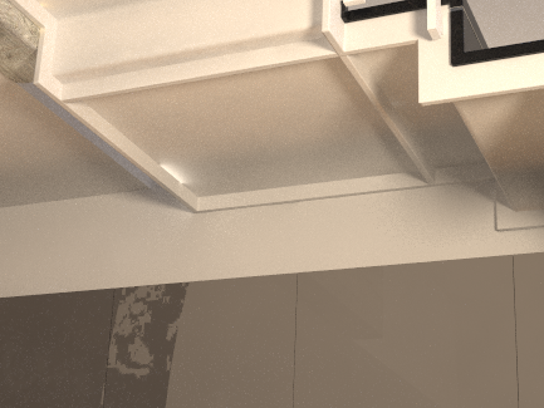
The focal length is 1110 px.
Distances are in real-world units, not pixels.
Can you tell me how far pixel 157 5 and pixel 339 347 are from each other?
1047mm

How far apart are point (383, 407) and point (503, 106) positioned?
84 cm

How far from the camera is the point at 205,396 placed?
316cm

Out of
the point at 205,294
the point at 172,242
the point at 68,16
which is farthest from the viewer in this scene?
the point at 172,242

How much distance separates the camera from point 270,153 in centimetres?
346

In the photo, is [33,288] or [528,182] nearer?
[528,182]

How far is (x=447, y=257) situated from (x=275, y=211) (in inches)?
24.0

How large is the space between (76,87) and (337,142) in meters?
0.81

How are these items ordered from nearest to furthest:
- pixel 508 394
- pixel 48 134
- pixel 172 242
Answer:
pixel 508 394
pixel 48 134
pixel 172 242

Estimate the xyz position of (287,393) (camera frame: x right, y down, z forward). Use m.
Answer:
(0.04, 0.52, 3.06)

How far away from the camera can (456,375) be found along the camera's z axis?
2.91 m

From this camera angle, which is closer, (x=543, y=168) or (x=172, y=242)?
(x=543, y=168)

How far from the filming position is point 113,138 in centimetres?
331

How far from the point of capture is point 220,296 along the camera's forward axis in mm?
3253

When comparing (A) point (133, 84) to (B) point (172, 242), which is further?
(B) point (172, 242)

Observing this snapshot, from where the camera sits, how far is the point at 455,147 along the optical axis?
3.36m

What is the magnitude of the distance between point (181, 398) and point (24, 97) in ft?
3.31

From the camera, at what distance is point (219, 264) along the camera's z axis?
3.72 m

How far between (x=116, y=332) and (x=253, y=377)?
1.60 feet

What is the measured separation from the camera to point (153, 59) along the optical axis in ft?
9.59

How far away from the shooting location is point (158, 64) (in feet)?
9.66

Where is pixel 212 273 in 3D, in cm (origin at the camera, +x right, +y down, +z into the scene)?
(-20, 23, 371)

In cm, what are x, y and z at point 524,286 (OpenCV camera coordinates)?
(65, 21, 292)
